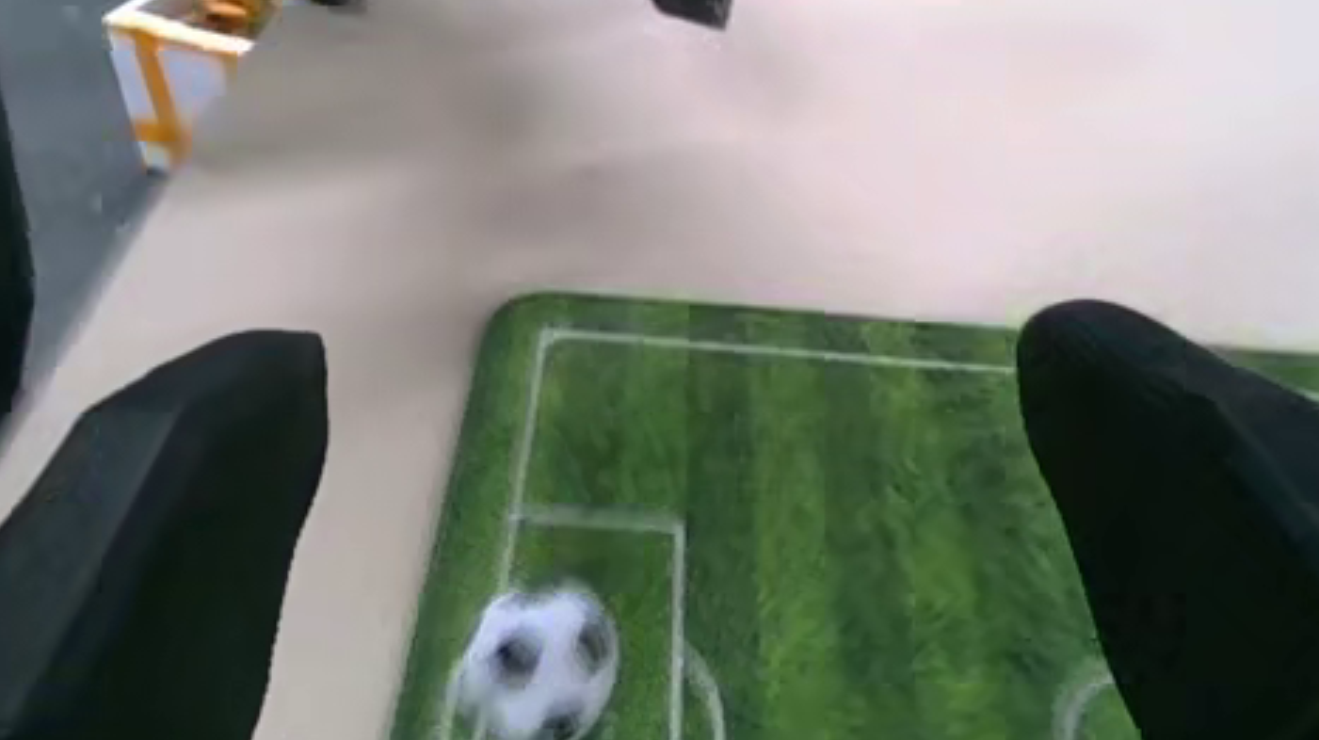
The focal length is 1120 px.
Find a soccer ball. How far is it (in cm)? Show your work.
Position in the image: (540, 665)
Edges: (456, 675), (617, 675)
Apparent span = 617 - 456 = 161 px
Real span: about 2.7 cm
Distance from the camera = focal length * real span / apparent span = 1120 * 2.7 / 161 = 18.8 cm
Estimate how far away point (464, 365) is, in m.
0.24
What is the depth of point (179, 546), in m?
0.07
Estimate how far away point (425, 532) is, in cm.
20.7
